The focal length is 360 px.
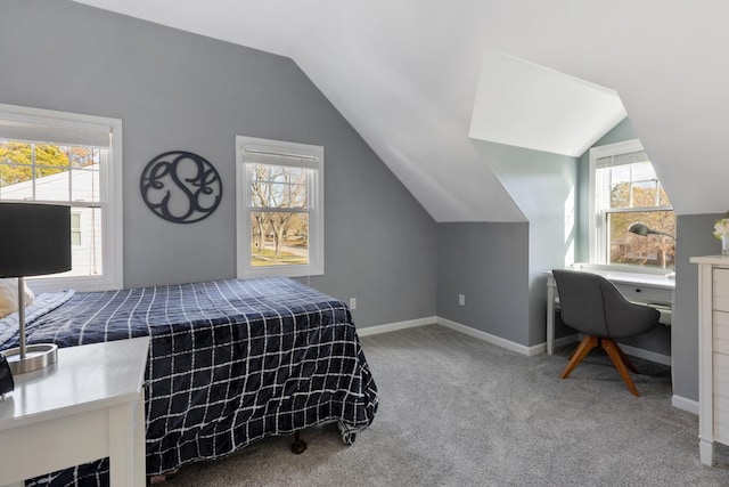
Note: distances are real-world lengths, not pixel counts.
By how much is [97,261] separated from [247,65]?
198cm

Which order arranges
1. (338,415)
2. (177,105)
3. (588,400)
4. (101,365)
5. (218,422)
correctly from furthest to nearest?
(177,105), (588,400), (338,415), (218,422), (101,365)

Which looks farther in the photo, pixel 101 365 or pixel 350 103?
pixel 350 103

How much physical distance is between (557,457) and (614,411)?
2.36ft

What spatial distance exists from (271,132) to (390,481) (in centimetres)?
278

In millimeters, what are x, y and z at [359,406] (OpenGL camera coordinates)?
(-27, -849, -1856)

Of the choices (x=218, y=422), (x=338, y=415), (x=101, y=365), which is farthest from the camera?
(x=338, y=415)

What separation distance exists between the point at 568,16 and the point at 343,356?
1.96 metres

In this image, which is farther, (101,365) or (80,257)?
(80,257)

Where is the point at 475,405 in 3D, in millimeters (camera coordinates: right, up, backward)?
(706, -1029, -2266)

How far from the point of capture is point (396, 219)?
12.7 ft

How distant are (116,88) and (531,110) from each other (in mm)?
3054

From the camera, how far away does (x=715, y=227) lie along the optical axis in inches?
71.1

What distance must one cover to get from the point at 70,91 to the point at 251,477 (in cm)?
274

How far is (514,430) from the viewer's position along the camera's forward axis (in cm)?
198

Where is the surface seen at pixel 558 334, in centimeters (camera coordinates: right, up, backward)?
(178, -84, -327)

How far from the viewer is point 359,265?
368 cm

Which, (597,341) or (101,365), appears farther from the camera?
(597,341)

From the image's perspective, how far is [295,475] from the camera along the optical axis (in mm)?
1648

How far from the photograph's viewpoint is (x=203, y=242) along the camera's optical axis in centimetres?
294

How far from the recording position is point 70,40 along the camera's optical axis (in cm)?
247

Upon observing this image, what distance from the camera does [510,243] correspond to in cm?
324

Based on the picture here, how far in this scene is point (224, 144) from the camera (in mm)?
3004
